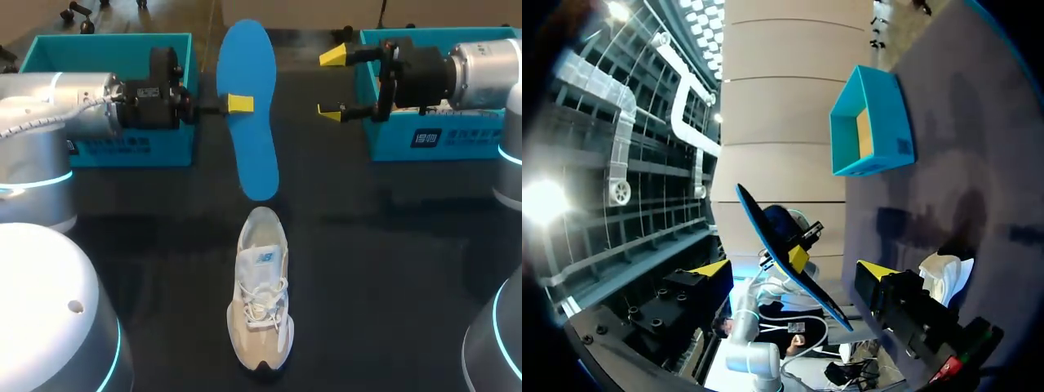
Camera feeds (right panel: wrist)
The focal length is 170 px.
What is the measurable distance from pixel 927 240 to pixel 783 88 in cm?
192.9

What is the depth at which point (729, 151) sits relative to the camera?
1.833 metres

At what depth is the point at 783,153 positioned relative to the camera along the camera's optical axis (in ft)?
6.113

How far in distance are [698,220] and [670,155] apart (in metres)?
2.992

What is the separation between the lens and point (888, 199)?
52.4 cm

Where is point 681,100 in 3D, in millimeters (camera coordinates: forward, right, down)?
(3458, -3159, -2815)

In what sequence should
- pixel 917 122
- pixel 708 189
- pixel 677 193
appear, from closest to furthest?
1. pixel 917 122
2. pixel 677 193
3. pixel 708 189

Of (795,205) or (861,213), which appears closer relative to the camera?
(861,213)

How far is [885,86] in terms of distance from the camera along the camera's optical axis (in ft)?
1.204

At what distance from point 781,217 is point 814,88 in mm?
1870

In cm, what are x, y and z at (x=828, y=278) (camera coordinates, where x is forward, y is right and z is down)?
(216.6, 46.5, 106.0)

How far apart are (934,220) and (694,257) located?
7.002 metres

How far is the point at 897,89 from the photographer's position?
37.0 centimetres

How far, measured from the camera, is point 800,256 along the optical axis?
0.229 meters

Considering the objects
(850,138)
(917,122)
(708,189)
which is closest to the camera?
(917,122)

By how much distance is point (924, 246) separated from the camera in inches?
13.17

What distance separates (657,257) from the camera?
3.493 m

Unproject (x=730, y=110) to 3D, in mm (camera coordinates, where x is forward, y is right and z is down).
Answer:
(1680, -737, -1047)

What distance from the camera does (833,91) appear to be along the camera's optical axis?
1657mm

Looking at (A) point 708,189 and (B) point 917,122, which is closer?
(B) point 917,122

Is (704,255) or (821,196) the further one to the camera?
(704,255)

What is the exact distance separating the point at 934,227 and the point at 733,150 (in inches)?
77.34

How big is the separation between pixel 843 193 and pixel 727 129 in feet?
4.935
